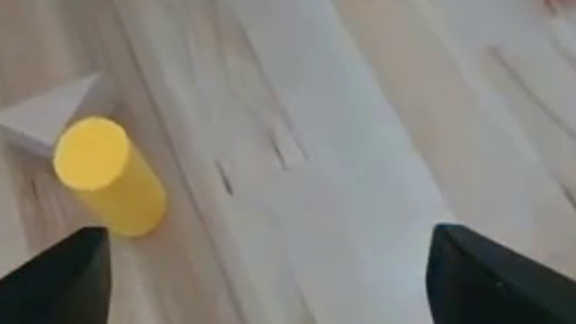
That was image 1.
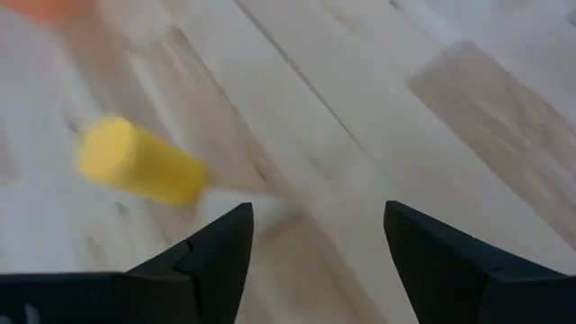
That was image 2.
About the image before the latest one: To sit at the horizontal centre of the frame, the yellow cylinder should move right.
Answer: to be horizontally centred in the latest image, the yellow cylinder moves right.
